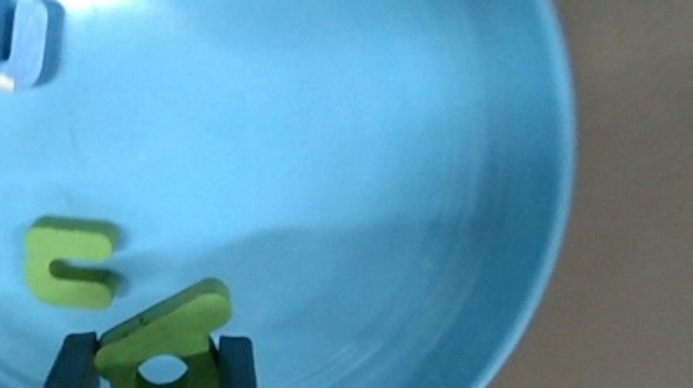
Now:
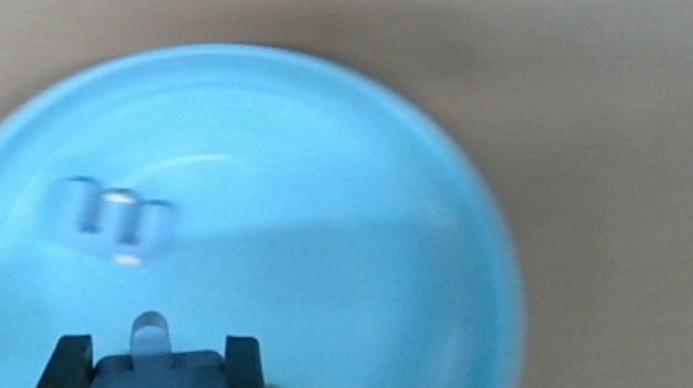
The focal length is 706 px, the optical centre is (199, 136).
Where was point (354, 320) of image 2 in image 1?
[325, 140]
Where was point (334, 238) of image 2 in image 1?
[283, 25]
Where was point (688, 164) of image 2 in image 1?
out of view
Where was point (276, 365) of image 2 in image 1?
[226, 211]
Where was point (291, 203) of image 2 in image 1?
out of view
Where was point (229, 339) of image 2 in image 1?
on the gripper
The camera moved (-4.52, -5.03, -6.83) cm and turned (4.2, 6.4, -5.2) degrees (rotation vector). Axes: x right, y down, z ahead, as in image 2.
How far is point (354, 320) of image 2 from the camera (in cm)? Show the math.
Same point in image 1: (325, 140)
Lens distortion: small
Corrected for the turn = (325, 140) rotated by (-4.2, -6.4, 5.2) degrees = (242, 199)
Shift in y = 199 - 320 = -121 px
Pixels from centre = 199 - 136 = 63 px
Depth = (focal length × move down - pixels from centre × move ahead) / shift = (706 × (-5.03) - 63 × (-6.83)) / (-121) = (-3551.18 - (-430.29)) / (-121) = -3120.89 / (-121) = 25.8 cm
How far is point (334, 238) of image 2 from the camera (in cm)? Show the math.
Same point in image 1: (283, 25)
Lens distortion: small
Corrected for the turn = (283, 25) rotated by (-4.2, -6.4, 5.2) degrees = (211, 83)
Shift in y = 83 - 238 = -155 px
Pixels from centre = 83 - 136 = -53 px
Depth = (focal length × move down - pixels from centre × move ahead) / shift = (706 × (-5.03) - (-53) × (-6.83)) / (-155) = (-3551.18 - 361.99) / (-155) = -3913.17 / (-155) = 25.2 cm
